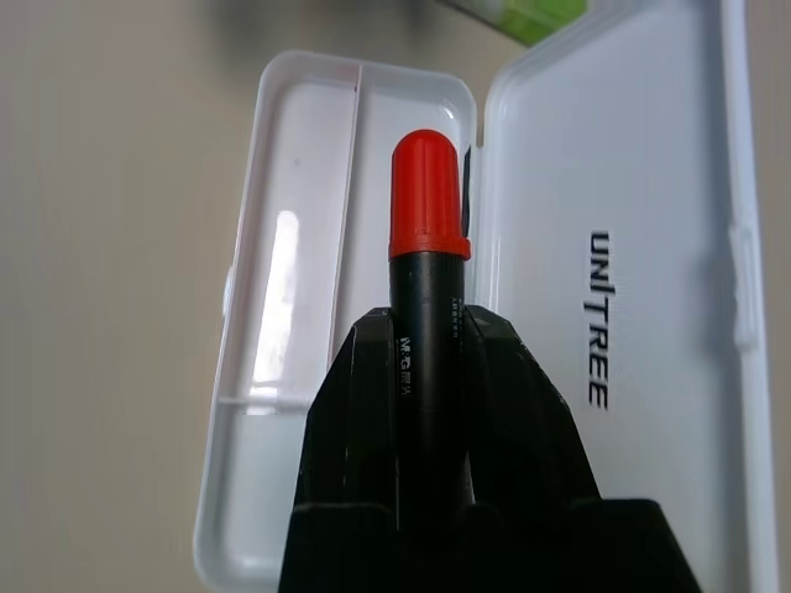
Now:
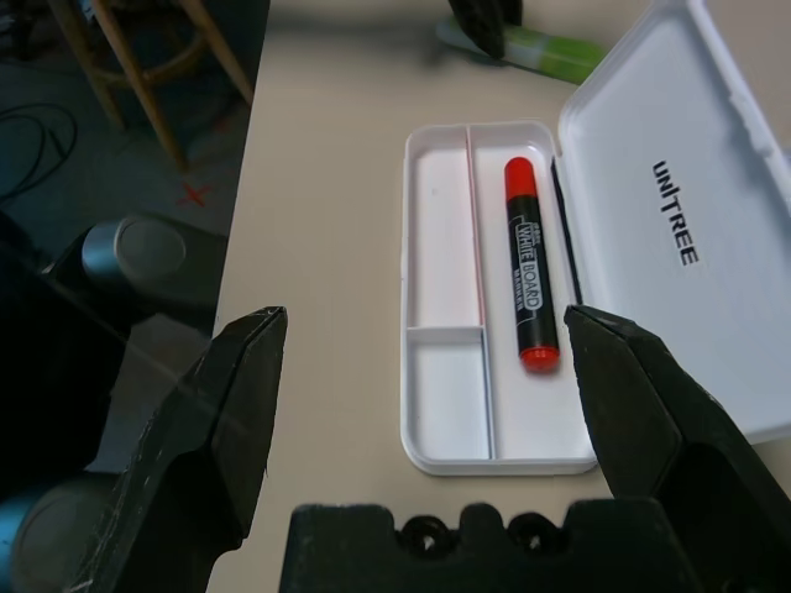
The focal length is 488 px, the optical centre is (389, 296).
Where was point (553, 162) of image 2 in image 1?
[469, 151]
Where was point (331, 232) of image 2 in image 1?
[135, 206]
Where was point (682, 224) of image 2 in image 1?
[604, 345]
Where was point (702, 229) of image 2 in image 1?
[627, 374]
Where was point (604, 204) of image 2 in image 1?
[518, 248]
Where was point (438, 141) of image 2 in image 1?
[316, 73]
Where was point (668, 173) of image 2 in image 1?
[607, 256]
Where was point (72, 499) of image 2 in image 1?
out of view
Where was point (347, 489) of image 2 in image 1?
out of view
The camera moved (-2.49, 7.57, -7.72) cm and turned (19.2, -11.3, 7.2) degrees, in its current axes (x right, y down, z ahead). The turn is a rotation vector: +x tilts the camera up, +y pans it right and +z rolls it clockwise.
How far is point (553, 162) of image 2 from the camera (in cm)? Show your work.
Match in image 1: (469, 151)
Lens distortion: small
Corrected for the turn = (469, 151) rotated by (-19.2, 11.3, -7.2) degrees = (558, 301)
Disparity in y = 301 - 162 = 139 px
Pixels from centre = 301 - 296 = 5 px
Depth = (focal length * move down - pixels from centre * move ahead) / disparity = (488 * 7.57 - 5 * (-7.72)) / 139 = (3694.16 - (-38.6)) / 139 = 3732.76 / 139 = 26.9 cm
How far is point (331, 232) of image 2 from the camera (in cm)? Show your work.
Match in image 1: (135, 206)
Lens distortion: small
Corrected for the turn = (135, 206) rotated by (-19.2, 11.3, -7.2) degrees = (248, 396)
Disparity in y = 396 - 232 = 164 px
Pixels from centre = 396 - 296 = 100 px
Depth = (focal length * move down - pixels from centre * move ahead) / disparity = (488 * 7.57 - 100 * (-7.72)) / 164 = (3694.16 - (-772)) / 164 = 4466.16 / 164 = 27.2 cm
